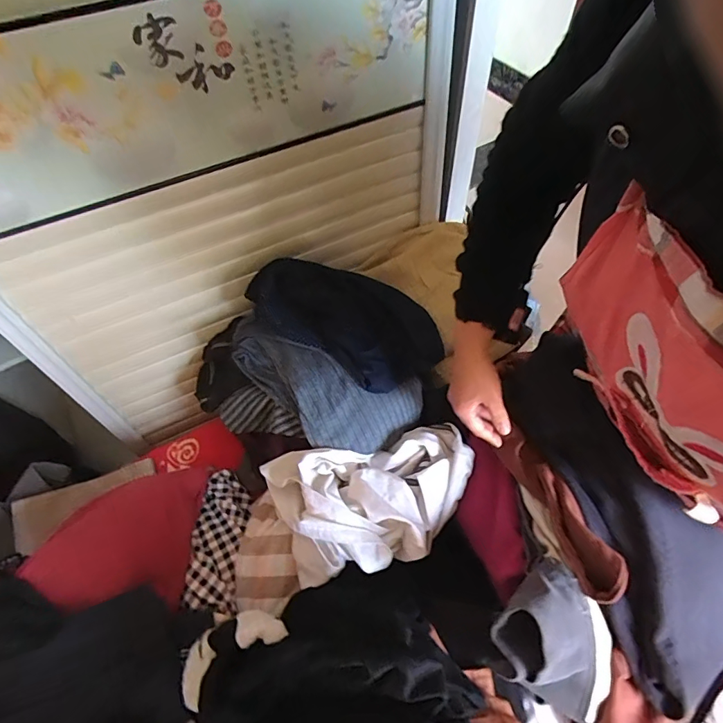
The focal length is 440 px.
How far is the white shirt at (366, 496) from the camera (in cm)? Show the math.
Endpoints: (271, 499), (474, 455)
True span ≈ 31.4 cm
Span in pixels = √((474 − 271)² + (499 − 455)²) = 208 px
Distance = focal length × true span ÷ span in pixels = 440 × 31.4 ÷ 208 = 66.4 cm
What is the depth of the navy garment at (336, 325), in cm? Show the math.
Endpoints: (263, 266), (431, 373)
True span ≈ 33.8 cm
Span in pixels = √((431 − 263)² + (373 − 266)²) = 199 px
Distance = focal length × true span ÷ span in pixels = 440 × 33.8 ÷ 199 = 74.7 cm
